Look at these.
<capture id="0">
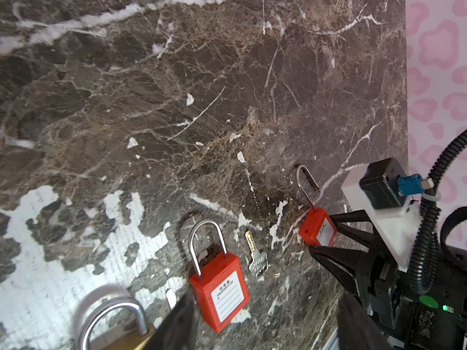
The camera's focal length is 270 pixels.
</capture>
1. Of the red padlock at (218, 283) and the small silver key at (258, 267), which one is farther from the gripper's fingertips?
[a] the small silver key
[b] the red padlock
[a]
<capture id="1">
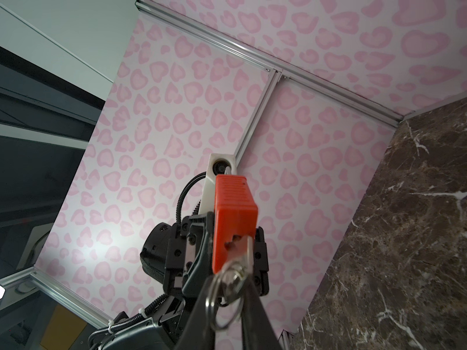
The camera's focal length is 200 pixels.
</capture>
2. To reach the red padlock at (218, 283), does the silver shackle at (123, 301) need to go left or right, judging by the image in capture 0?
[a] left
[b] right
[b]
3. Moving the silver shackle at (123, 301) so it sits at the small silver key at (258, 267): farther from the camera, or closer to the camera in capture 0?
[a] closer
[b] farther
[b]
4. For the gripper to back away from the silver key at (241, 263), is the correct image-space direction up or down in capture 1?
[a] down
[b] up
[a]
